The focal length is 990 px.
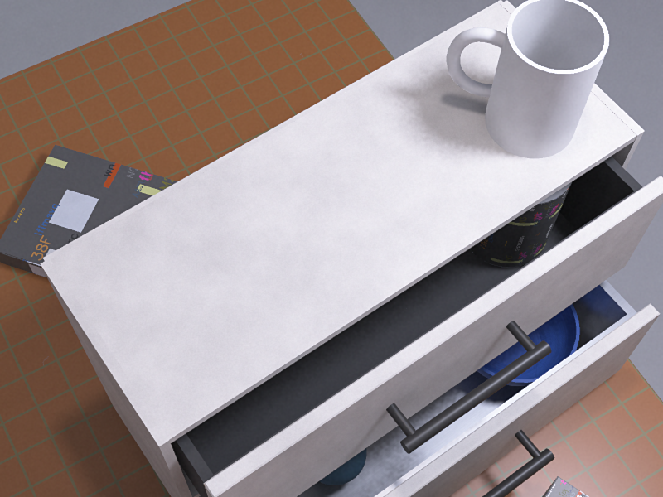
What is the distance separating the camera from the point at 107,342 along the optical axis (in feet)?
2.145

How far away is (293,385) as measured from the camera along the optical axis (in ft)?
2.576

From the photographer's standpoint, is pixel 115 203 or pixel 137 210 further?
pixel 115 203

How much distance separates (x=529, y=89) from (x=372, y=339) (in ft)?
0.819

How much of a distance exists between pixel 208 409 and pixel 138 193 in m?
0.430

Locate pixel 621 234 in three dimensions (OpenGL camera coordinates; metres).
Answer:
(0.219, 0.011, -0.748)

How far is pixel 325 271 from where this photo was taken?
26.86 inches

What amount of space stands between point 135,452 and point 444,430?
0.285 metres

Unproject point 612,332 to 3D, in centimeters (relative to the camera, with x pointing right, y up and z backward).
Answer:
(23.4, -7.0, -82.5)

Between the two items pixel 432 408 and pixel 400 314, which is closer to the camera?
pixel 400 314

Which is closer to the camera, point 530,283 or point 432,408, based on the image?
point 530,283

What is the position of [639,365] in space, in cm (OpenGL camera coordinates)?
(55.1, -21.0, -177.1)

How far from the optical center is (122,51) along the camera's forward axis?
1136 millimetres

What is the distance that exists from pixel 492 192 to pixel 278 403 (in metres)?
0.235

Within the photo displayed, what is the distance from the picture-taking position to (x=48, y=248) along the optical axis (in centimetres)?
98.1

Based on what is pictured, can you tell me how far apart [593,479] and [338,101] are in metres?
0.426

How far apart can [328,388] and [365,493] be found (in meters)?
0.150

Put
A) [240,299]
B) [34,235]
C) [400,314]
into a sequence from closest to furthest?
[240,299]
[400,314]
[34,235]

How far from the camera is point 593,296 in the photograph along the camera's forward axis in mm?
893

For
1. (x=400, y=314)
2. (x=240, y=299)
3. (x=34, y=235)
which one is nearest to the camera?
(x=240, y=299)

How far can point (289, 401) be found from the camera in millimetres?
779

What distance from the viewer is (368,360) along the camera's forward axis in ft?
2.613

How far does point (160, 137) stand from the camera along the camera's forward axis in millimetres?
1079
